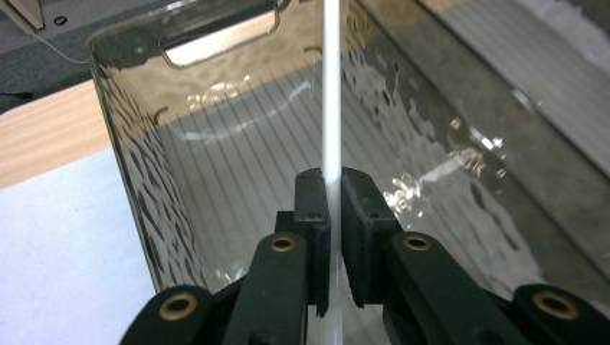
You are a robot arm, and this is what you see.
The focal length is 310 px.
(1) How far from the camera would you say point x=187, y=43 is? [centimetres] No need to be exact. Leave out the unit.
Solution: 21
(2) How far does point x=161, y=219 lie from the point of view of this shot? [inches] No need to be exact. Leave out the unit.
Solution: 6
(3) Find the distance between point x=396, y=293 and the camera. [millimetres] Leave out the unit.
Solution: 70
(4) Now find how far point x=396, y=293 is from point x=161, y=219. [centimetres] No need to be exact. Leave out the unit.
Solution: 13
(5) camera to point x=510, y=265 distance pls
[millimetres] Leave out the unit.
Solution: 160
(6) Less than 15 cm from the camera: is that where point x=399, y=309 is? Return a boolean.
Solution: true
